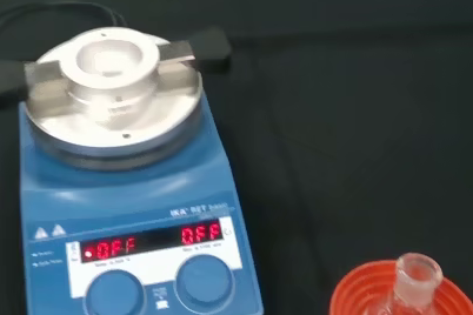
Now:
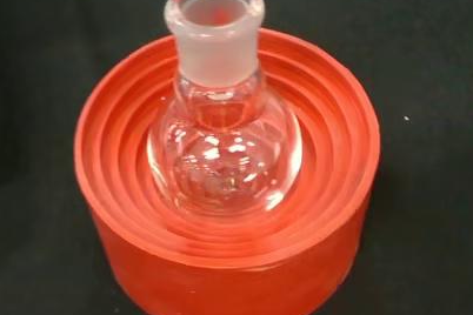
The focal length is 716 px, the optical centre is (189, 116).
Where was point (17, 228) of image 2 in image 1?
out of view
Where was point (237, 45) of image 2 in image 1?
[426, 291]
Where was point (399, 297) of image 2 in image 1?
out of view
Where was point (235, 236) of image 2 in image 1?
out of view
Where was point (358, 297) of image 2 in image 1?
out of view
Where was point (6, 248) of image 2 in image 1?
out of view
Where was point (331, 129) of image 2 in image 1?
out of view
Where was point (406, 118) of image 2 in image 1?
out of view
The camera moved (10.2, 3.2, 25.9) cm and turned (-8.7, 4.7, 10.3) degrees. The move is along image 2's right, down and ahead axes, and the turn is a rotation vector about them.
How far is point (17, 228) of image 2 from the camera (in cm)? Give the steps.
Match in image 1: out of view, so can't triangulate
Estimated depth ≈ 26.3 cm
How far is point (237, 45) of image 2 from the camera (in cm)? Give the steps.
Match in image 1: (426, 291)
Lens distortion: small
With the camera's turn undone = (426, 291) rotated by (8.7, -4.7, -10.3) degrees = (375, 139)
Shift in x = 375 - 237 = 138 px
Pixels from centre = 375 - 189 = 186 px
Depth = (focal length × move right - pixels from centre × move ahead) / shift = (716 × 10.2 - 186 × 25.9) / 138 = (7303.2 - 4817.4) / 138 = 2485.8 / 138 = 18.0 cm
